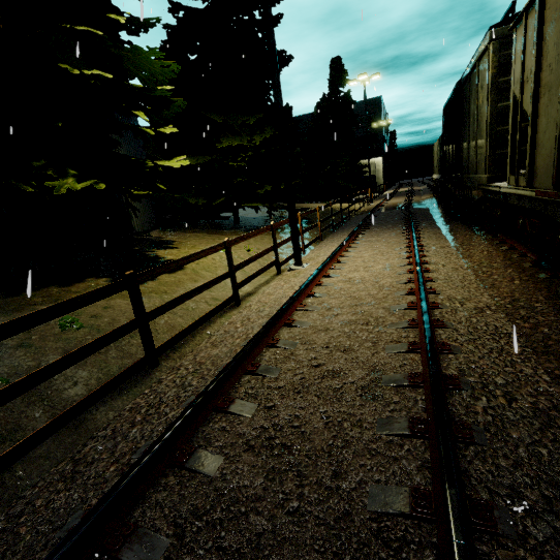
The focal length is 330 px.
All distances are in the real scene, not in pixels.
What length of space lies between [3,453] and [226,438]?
201cm

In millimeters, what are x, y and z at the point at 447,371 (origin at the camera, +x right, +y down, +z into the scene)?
(1703, 933, 3373)

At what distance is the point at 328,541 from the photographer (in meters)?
1.90

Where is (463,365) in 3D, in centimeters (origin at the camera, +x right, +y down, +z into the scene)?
(189, 89, 344)

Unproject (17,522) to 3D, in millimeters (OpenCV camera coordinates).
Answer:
(-1953, 1801, 2366)

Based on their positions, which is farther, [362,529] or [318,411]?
[318,411]

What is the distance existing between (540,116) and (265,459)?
6.34 m

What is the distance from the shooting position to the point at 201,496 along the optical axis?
2304 mm

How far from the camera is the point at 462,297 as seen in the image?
5409 mm

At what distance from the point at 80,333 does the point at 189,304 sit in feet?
6.91

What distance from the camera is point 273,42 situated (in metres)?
7.86

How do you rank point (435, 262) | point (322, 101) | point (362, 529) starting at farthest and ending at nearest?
1. point (322, 101)
2. point (435, 262)
3. point (362, 529)

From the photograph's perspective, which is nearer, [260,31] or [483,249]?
[483,249]

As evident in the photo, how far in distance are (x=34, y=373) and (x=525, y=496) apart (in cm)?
405

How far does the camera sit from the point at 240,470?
2.49m

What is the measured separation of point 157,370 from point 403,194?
3681cm

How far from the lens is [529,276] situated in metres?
5.83

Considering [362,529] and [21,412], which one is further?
[21,412]

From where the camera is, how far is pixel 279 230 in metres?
14.8

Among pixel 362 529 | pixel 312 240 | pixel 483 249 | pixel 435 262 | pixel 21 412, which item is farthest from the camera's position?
pixel 312 240

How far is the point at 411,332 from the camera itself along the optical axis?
4.35 meters

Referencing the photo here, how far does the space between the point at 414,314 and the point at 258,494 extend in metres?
3.50

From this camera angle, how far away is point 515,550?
173 centimetres
